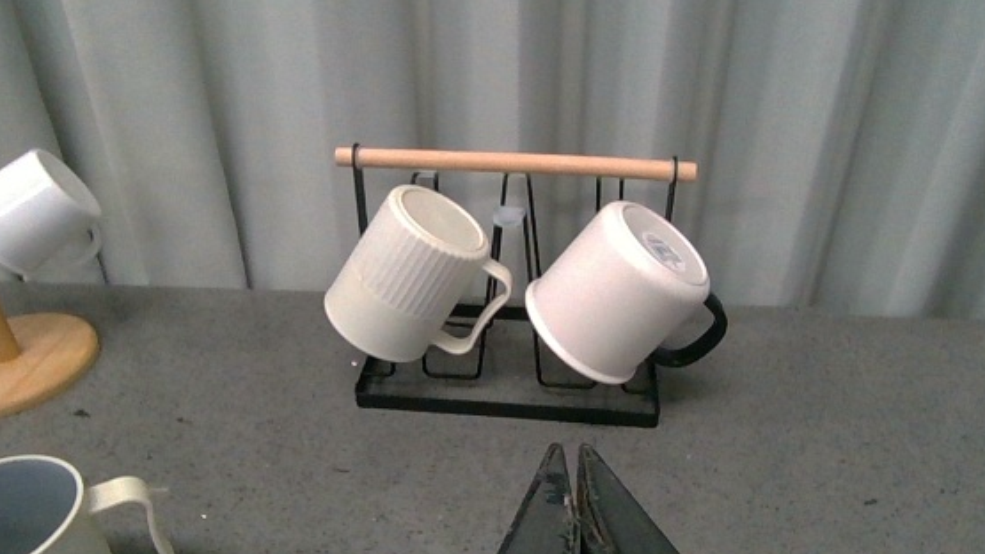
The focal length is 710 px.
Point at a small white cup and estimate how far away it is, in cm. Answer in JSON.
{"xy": [29, 210], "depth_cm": 49.3}
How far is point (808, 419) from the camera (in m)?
0.52
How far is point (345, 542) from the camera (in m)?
0.42
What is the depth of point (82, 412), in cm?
52.6
